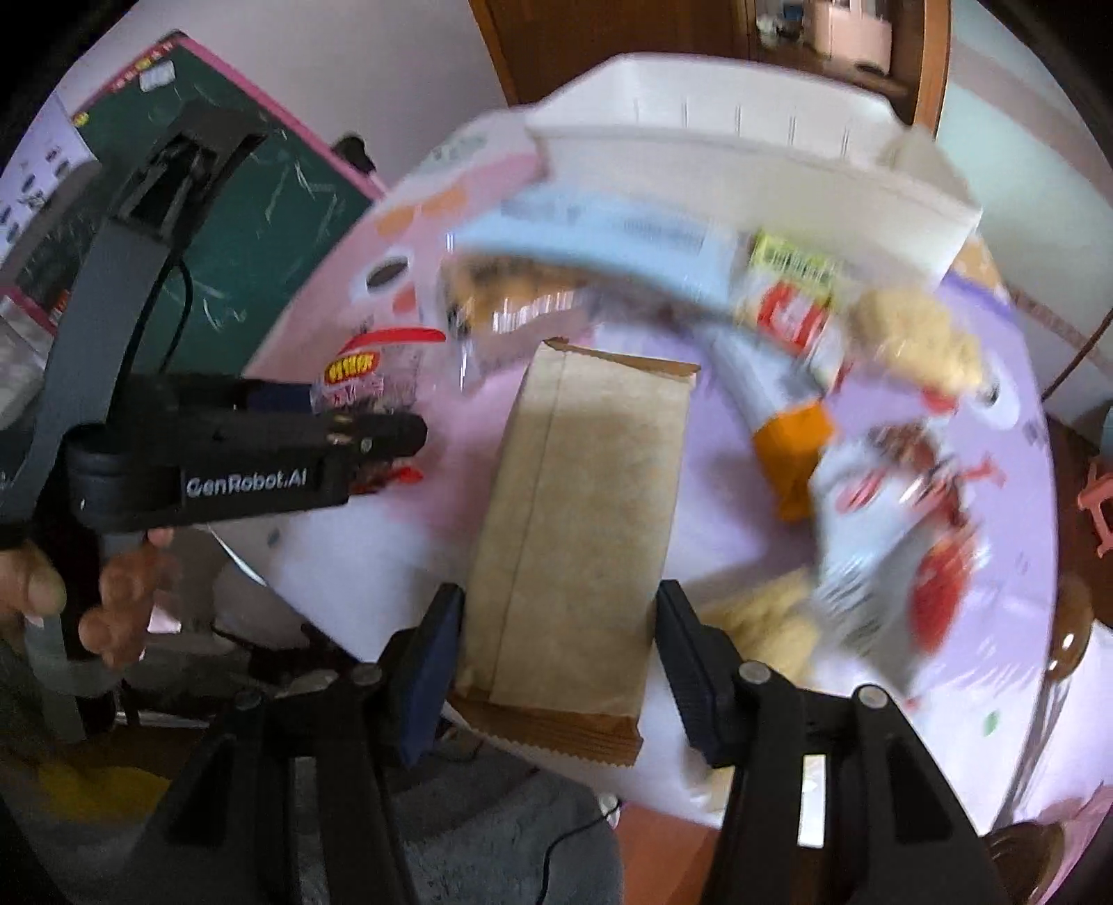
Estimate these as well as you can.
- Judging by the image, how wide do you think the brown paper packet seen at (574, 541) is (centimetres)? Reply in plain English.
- It's about 5.1 cm across.
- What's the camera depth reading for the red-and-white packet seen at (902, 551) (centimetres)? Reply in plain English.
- Roughly 10.2 cm from the viewpoint.
